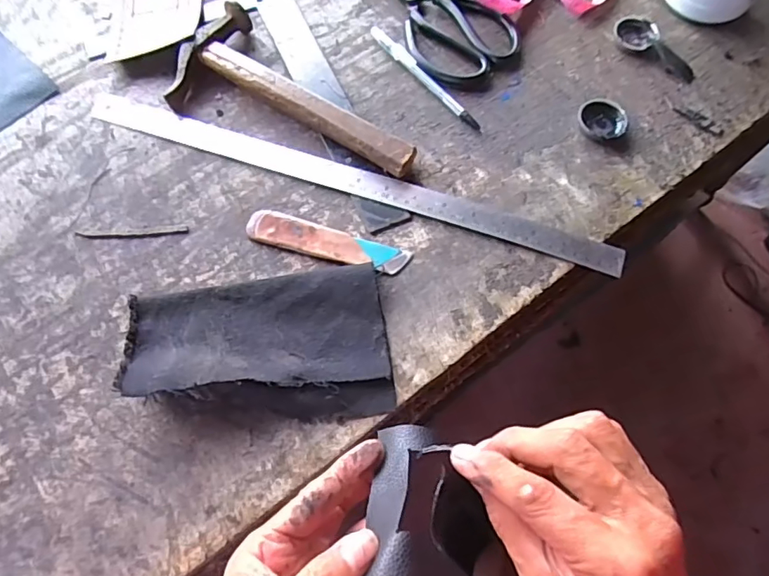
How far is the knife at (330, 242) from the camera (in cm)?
41.9
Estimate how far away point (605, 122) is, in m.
0.458
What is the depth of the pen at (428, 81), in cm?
48.4
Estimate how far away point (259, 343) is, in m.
0.360
